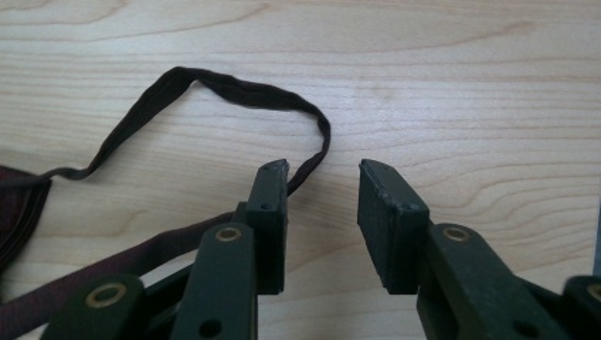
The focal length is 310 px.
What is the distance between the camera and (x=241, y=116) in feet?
0.449

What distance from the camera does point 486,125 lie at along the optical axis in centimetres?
13.1

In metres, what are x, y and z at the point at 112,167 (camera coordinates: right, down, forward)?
(-0.086, -0.001, 0.141)

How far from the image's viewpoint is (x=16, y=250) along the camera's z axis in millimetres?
142

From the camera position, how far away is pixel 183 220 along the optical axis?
0.139 m

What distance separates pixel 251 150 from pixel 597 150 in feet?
0.480

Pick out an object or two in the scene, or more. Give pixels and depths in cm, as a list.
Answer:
- strap (234,91): 13.1 cm

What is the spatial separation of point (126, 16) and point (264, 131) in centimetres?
8.2

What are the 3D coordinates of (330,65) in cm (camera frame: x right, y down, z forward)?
(1.4, -4.5, 13.4)

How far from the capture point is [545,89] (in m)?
0.129

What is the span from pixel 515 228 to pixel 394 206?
0.296 ft

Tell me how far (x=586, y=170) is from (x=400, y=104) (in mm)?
82

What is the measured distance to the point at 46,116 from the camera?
142 mm

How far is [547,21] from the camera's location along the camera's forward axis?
12.9 cm

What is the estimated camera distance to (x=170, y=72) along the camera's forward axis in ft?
0.417
